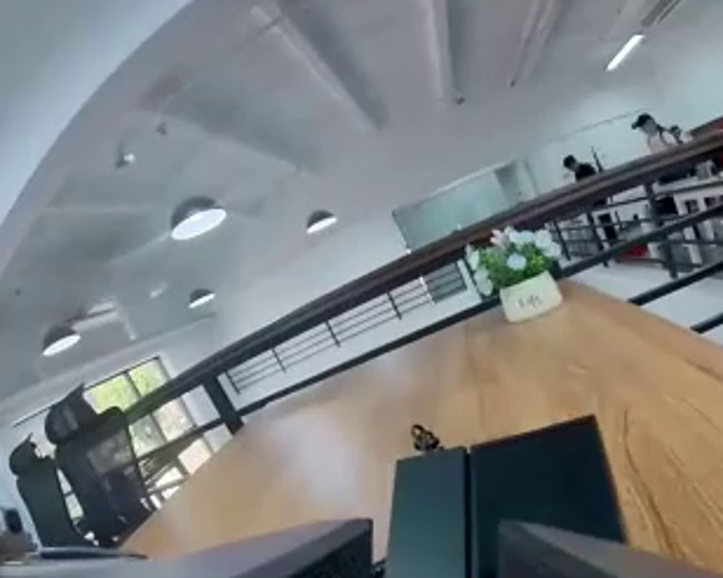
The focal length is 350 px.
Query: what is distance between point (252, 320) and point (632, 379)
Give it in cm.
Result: 600.5
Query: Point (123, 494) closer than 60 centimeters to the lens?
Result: nope
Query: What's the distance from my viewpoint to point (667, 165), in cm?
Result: 74.8
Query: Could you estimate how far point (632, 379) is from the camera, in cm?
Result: 29.2
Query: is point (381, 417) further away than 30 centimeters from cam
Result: yep
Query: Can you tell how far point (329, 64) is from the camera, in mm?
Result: 3825
